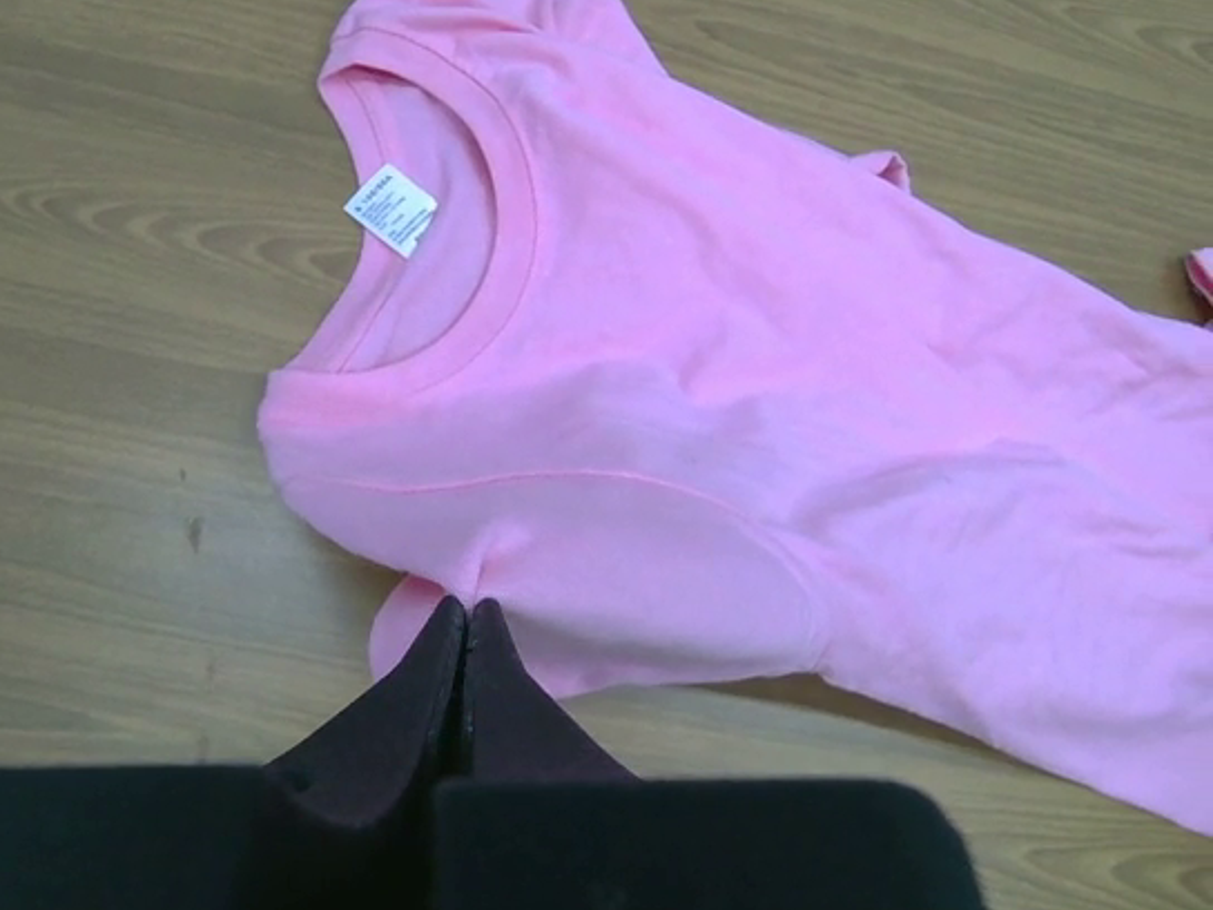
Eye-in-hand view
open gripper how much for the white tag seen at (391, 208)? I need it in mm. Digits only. 35
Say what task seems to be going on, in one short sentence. The gripper seems to be handling a pink T-shirt by its sleeve, perhaps to fold or straighten it.
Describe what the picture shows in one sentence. A dark two-fingered gripper pinches the sleeve of a pink T-shirt with a white label in its neckline, lying on a surface with a wood-grain pattern.
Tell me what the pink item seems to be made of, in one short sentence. It seems to be made of soft knit fabric, possibly cotton.
